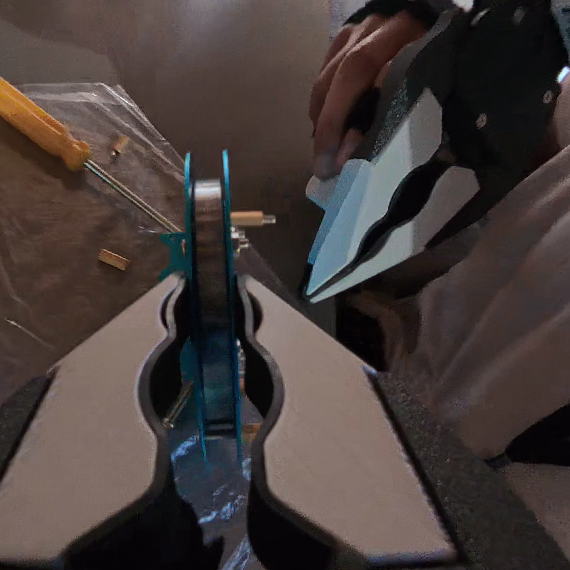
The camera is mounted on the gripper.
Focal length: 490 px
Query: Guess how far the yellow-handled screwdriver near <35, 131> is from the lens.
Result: 25.8 cm
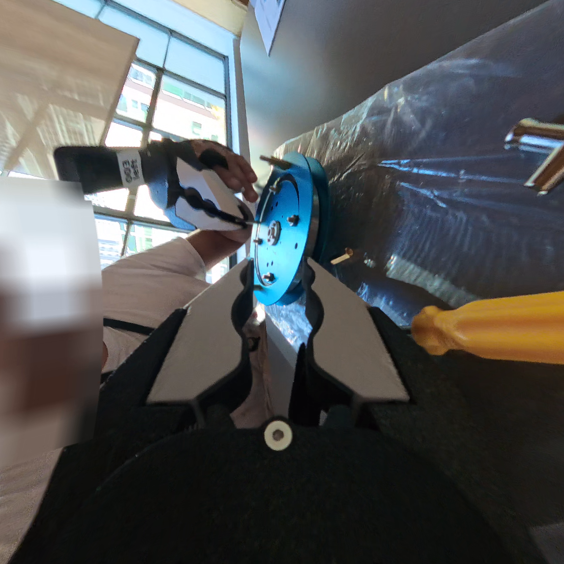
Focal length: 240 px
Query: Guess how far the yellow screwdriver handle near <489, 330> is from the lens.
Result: 6.7 cm
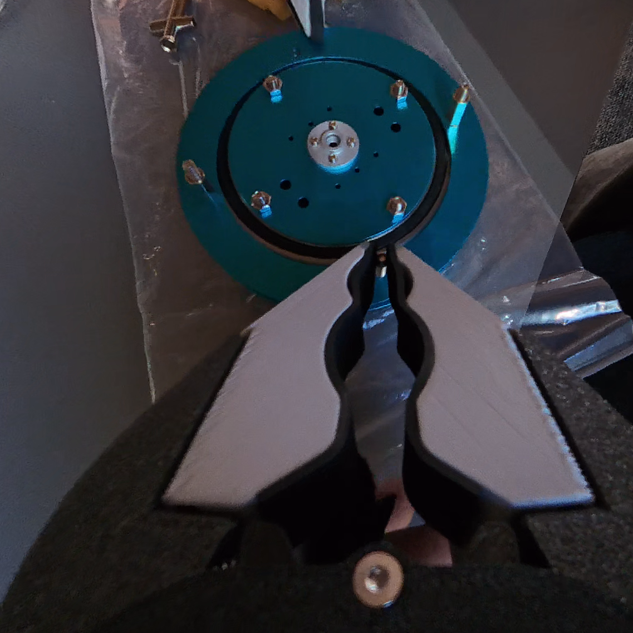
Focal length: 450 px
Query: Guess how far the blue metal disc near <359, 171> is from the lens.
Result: 16.7 cm
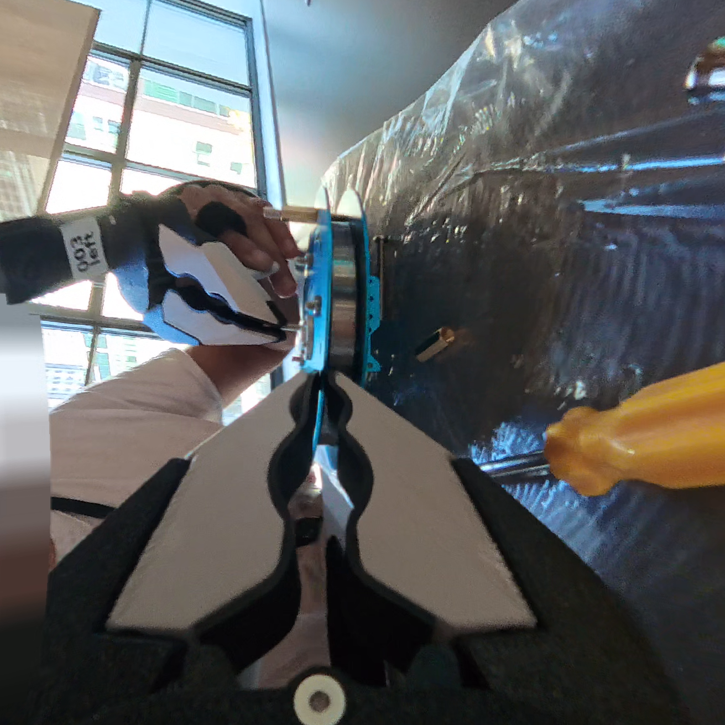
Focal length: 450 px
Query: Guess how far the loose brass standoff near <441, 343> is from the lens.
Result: 15.1 cm
